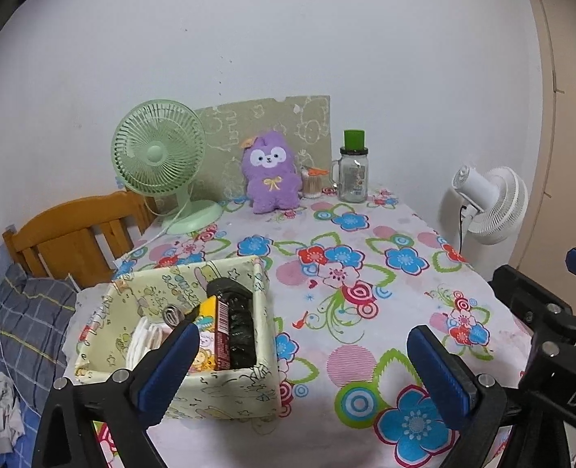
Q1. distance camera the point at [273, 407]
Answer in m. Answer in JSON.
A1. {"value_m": 0.19}

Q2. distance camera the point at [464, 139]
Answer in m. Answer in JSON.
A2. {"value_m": 0.71}

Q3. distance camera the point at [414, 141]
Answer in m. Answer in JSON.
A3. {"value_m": 0.71}

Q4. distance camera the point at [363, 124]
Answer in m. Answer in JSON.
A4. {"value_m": 0.68}

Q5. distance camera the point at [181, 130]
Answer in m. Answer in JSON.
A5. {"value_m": 0.45}

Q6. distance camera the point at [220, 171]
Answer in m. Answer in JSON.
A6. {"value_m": 0.71}

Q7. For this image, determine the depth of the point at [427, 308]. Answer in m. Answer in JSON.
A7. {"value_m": 0.31}

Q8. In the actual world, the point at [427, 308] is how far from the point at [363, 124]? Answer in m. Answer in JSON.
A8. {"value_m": 0.58}

